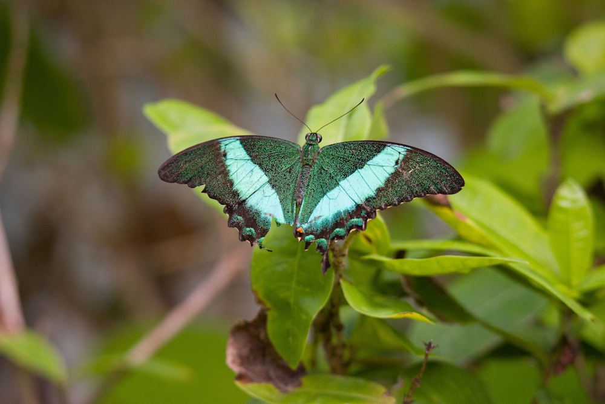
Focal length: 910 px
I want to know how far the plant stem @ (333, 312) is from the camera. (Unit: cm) 23.5cm.
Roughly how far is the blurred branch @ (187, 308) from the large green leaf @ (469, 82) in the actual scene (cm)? 14.5cm.
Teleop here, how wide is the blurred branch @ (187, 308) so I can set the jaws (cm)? 0.7cm.
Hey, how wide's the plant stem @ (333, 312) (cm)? 0.5cm.
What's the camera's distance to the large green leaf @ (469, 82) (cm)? 28.4cm.
